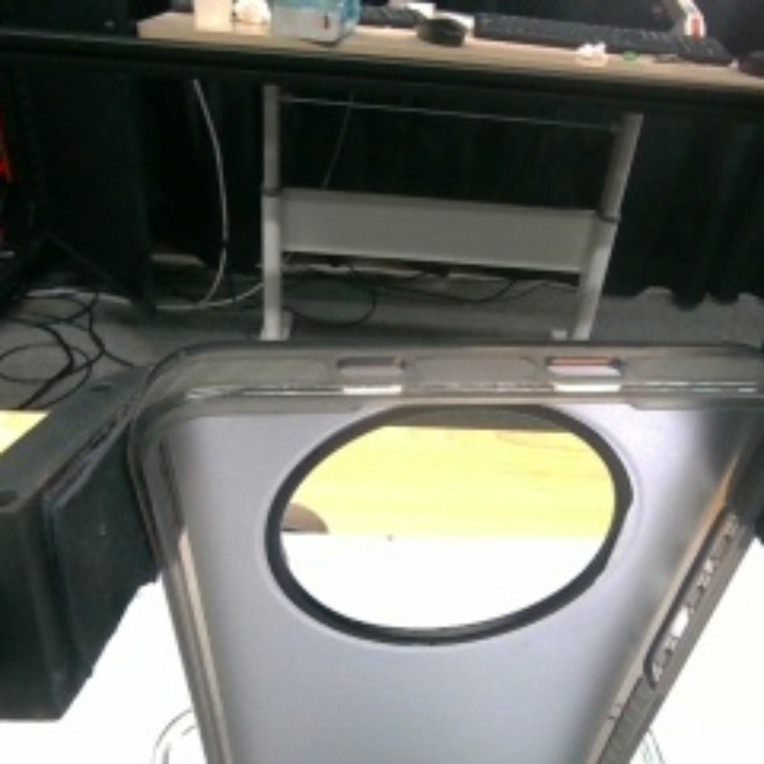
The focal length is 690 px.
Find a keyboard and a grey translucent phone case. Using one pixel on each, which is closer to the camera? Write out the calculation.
Keyboard: at (523, 33), depth ≈ 117.6 cm
Grey translucent phone case: at (533, 682), depth ≈ 10.7 cm
Compare the depths: 10.7 < 117.6
Answer: grey translucent phone case
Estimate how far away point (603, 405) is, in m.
0.078
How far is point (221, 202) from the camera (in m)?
1.698
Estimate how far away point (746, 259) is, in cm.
209.9
